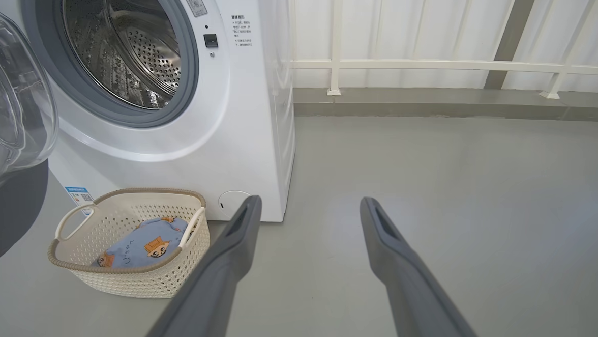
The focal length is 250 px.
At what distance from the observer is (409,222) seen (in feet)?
2.16

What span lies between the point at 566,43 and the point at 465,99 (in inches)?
18.29

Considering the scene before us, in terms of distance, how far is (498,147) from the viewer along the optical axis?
0.93 metres

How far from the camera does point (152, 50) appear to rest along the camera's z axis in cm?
67.7

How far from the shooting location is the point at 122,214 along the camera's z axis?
2.041 ft

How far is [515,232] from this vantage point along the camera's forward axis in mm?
608

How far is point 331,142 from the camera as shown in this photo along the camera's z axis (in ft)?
3.37

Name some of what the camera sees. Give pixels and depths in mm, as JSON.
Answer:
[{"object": "white railing", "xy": [436, 66], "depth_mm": 1140}, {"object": "basket", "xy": [130, 279], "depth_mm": 443}]

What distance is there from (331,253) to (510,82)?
136.6cm

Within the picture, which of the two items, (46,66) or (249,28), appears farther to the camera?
(46,66)

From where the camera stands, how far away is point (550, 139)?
95.6 cm

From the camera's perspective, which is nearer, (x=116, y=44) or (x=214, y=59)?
(x=214, y=59)

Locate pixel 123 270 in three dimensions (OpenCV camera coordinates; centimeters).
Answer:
(-29.5, 17.1, 42.2)

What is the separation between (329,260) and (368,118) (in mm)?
826

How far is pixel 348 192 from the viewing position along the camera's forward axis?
768 millimetres

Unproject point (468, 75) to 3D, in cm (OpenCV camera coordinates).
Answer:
(88.3, -48.6, 127.2)

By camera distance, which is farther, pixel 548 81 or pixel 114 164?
pixel 548 81

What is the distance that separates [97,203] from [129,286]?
0.768 ft
